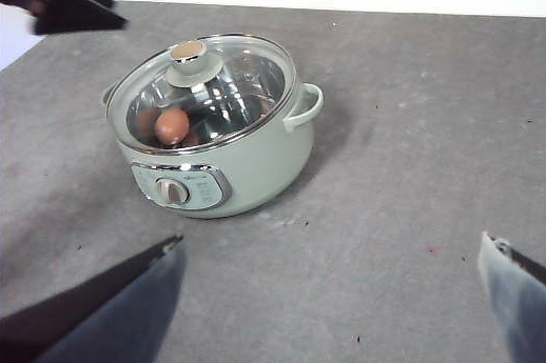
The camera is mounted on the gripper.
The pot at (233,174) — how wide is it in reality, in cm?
It's about 23.3 centimeters across.
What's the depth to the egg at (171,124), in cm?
63.6 centimeters from the camera.
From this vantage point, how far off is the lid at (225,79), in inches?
That's 26.0 inches.
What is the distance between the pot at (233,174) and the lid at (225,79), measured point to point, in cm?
About 17.6 centimeters.
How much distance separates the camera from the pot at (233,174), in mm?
Roughly 547 millimeters.
